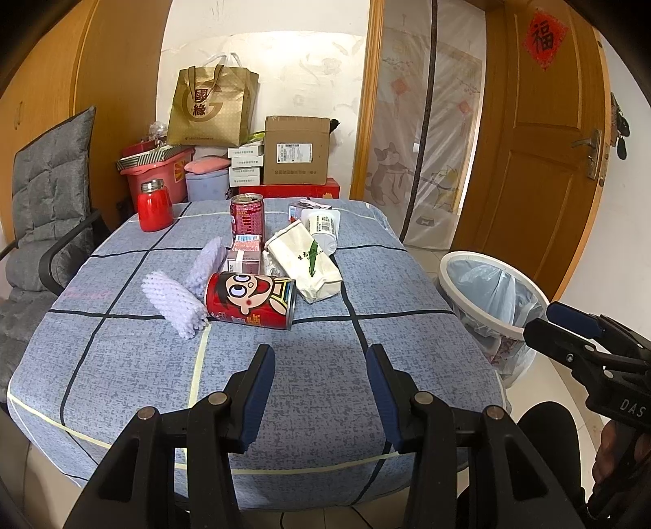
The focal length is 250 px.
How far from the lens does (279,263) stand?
27.6 cm

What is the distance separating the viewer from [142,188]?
38.8cm

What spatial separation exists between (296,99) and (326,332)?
101.8cm

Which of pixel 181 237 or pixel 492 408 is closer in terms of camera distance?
pixel 492 408

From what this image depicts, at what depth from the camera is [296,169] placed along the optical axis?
860mm

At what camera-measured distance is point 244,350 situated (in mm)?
218

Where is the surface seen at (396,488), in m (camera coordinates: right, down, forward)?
(0.093, 0.257, 0.228)

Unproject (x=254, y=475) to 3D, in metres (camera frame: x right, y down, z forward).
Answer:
(-0.050, 0.142, 0.141)

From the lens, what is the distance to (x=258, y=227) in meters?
0.35

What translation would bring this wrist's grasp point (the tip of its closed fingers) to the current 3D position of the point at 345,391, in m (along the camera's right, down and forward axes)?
(0.019, 0.054, 0.064)

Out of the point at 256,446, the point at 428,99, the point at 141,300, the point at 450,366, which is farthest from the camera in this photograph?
the point at 428,99

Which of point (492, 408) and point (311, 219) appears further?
point (311, 219)

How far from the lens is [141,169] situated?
63.0 cm

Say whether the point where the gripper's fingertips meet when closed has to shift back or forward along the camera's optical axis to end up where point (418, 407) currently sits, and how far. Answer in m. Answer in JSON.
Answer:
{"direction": "back", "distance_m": 0.060}

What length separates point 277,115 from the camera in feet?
2.84

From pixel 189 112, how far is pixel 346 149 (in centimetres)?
66.8

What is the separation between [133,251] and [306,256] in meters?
0.33

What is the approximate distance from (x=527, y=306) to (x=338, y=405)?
0.44 m

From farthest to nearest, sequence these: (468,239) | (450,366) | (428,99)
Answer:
1. (468,239)
2. (428,99)
3. (450,366)

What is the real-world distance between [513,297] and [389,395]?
0.50 meters

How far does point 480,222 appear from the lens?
121.9cm

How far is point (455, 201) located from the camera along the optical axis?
4.682 ft

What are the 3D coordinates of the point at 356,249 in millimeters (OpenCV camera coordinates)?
(55, -56, 399)

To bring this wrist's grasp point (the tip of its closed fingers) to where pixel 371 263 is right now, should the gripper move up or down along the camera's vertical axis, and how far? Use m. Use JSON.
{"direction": "up", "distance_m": 0.066}

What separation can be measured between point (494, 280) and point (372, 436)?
0.45 meters

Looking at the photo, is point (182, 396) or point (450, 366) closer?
point (182, 396)

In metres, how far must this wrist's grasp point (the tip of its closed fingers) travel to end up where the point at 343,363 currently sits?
0.10
